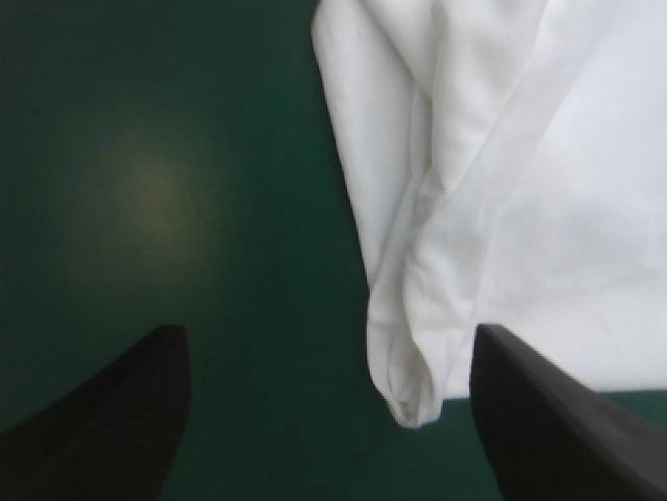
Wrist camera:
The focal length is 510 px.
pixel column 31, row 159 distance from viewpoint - 21.8 centimeters.
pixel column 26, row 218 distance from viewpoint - 22.3 centimeters.
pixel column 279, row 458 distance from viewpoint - 23.5 centimeters.
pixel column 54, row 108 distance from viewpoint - 21.3 centimeters.
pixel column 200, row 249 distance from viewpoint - 22.1 centimeters.
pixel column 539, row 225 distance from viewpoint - 20.4 centimeters.
